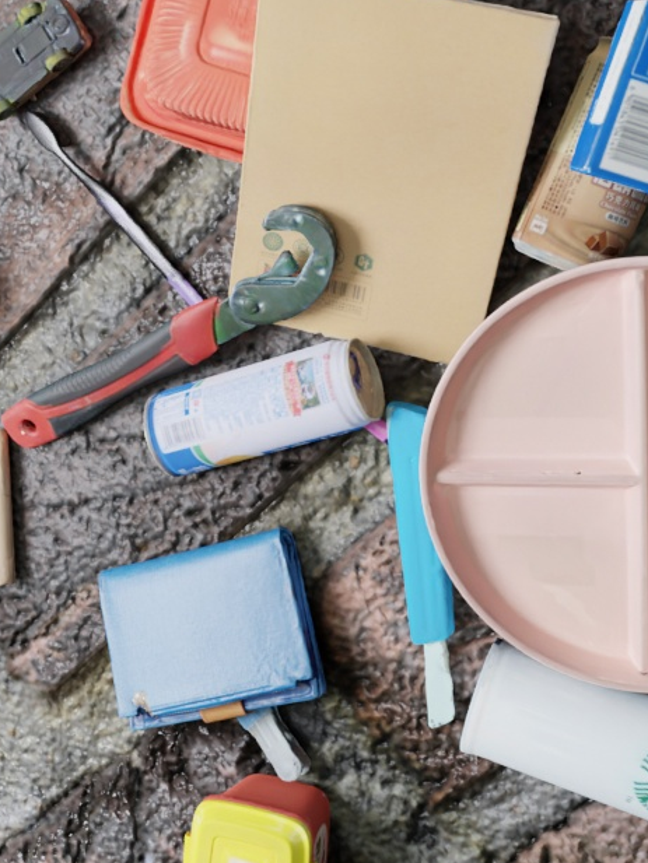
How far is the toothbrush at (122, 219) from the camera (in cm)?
79.5
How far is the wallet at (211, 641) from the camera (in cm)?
78.9
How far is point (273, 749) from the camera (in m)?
0.78
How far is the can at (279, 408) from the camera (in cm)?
74.9
